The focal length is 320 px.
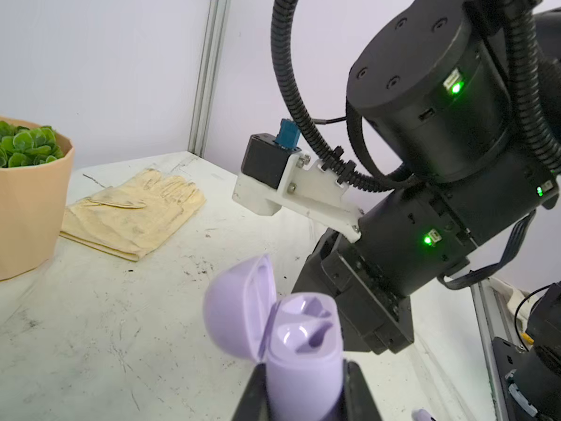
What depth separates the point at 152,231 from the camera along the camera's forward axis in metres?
0.476

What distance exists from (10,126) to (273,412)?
0.418 meters

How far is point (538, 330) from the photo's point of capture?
1.119ft

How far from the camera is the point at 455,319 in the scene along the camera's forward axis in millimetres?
490

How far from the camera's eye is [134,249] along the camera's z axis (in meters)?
0.426

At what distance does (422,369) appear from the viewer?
383mm

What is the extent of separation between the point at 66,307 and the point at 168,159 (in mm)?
445

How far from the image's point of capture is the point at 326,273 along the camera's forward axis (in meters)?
0.178

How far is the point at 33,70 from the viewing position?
0.495 meters

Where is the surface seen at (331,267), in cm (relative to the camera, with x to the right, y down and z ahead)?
(2.9, 2.9, 17.7)

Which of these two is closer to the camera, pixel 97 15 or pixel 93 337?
pixel 93 337

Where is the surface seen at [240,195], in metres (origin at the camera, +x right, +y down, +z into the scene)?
(-0.025, -0.010, 0.214)

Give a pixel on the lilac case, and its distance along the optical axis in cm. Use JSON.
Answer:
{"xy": [305, 373], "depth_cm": 7.6}

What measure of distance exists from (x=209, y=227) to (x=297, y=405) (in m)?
0.473

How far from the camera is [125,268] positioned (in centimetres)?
40.6

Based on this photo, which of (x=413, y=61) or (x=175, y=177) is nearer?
(x=413, y=61)

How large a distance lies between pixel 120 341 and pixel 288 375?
297 millimetres

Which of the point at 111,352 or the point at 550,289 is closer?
the point at 111,352
